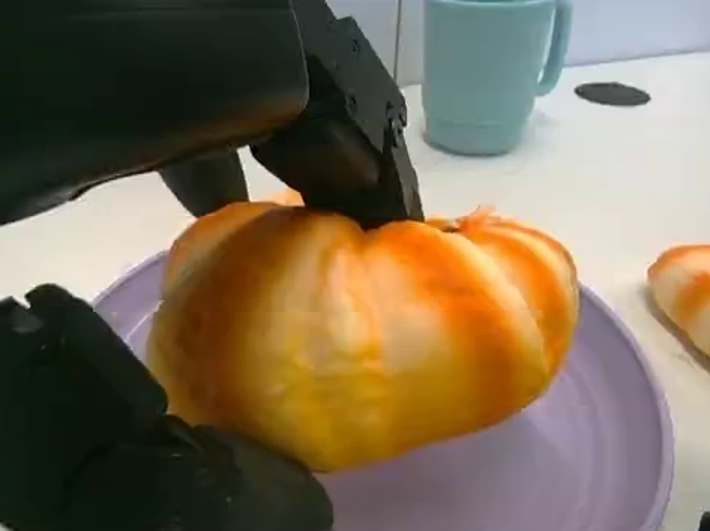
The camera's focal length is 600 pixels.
**What's nearer the camera in this picture, the spot at [518, 87] or the spot at [619, 44]?**
the spot at [518, 87]

**Compute the norm of the vector from the spot at [409, 464] to the lilac plate at pixel [580, 506]. Give it in inches.**
2.1 in

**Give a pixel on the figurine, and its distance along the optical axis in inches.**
not visible

**Calculate the distance from the spot at [126, 314] to the spot at [665, 488]. Give it in inches.**
8.0 in

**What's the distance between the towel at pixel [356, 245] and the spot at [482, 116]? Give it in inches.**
not in frame

